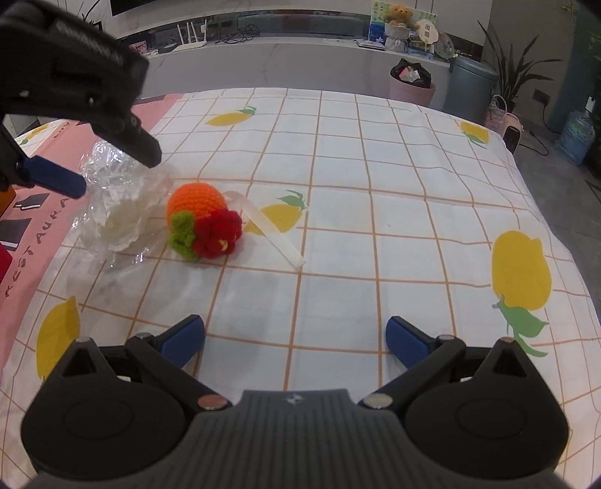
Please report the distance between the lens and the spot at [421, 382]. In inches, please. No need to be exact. It's roughly 2 in from the lens.
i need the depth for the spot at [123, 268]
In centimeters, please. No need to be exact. I'd say 17 cm.
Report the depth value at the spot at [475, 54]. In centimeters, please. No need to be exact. 112 cm from the camera.
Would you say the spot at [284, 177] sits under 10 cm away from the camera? no
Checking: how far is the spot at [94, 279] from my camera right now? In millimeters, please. Around 163 mm.
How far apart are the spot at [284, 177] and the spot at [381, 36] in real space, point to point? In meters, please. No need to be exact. About 1.55 m, straight-line.
